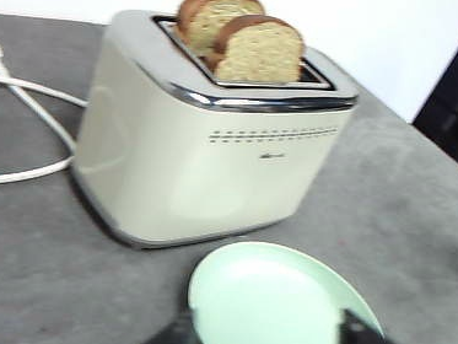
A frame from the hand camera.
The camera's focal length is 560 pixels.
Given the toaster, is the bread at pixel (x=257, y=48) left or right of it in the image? Right.
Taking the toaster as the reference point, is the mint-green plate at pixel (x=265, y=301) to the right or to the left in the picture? Right.
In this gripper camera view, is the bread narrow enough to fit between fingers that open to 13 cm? Yes.
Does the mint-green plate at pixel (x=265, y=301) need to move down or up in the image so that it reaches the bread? Up.
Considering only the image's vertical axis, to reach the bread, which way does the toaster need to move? Up.
